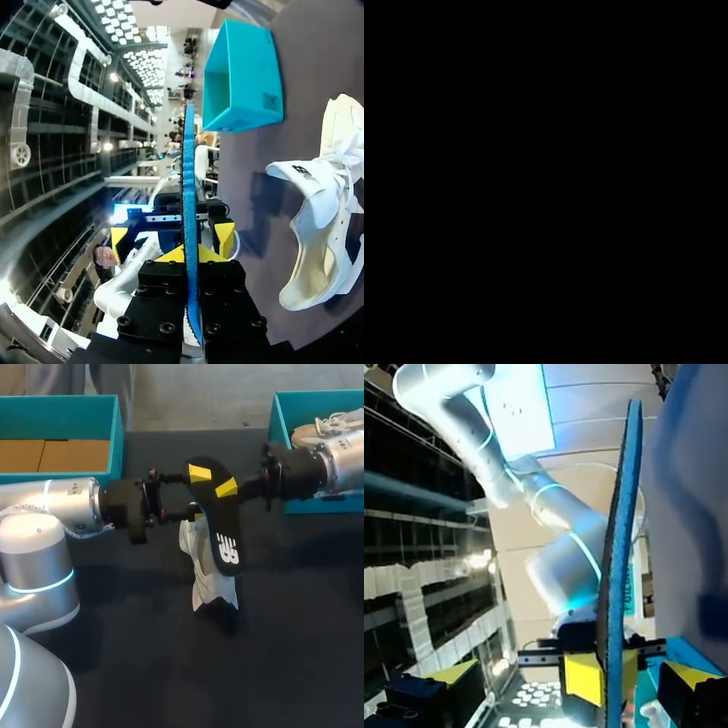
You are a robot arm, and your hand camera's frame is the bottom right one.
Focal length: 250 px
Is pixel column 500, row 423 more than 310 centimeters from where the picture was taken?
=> No
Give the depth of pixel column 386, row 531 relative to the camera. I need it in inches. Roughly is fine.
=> 187 inches
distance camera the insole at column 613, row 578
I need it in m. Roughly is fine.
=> 0.09 meters
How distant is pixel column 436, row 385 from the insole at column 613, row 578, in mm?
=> 441 millimeters
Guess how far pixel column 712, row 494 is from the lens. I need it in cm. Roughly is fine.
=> 37 centimeters
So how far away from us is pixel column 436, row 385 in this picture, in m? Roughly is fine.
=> 0.33 meters
